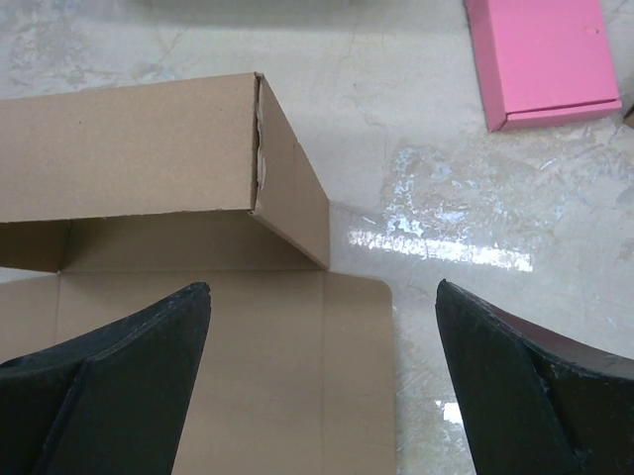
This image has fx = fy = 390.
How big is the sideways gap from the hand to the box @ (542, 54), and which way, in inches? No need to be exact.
right 7 inches
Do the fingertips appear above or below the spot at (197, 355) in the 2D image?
above
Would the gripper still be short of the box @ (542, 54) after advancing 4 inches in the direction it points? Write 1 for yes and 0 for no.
1
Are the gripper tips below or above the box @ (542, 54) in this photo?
below
